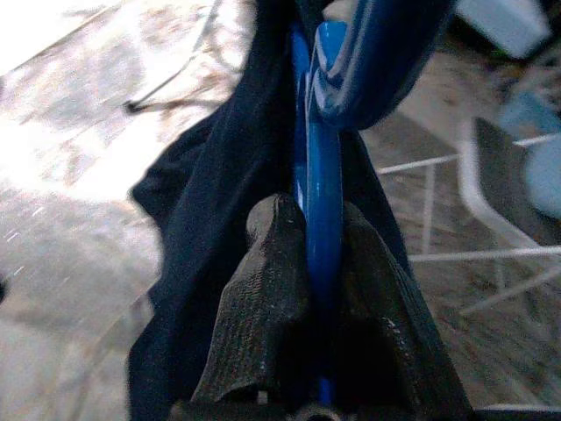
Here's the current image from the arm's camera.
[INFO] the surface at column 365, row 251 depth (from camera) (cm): 6.8
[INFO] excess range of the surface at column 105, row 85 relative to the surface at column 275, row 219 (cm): 89.1
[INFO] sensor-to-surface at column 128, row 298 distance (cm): 77.8
